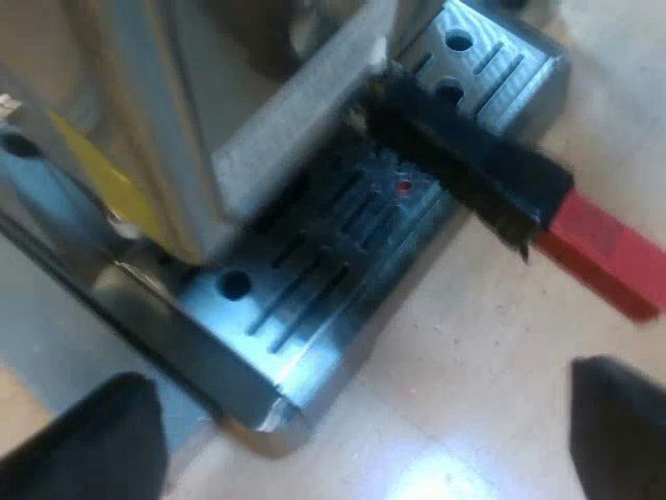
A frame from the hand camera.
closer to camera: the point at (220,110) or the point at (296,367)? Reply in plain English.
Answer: The point at (220,110) is nearer the lens.
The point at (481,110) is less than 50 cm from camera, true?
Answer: yes
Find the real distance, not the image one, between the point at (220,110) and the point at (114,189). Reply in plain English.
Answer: I get 4.4 cm.
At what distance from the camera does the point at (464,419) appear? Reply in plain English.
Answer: Maybe 38.2 cm.
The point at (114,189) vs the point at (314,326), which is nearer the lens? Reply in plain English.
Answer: Closer: the point at (114,189)
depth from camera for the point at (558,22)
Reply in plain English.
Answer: Its depth is about 50.5 cm.
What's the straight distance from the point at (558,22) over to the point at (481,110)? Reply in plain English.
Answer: About 16.7 cm, straight-line.
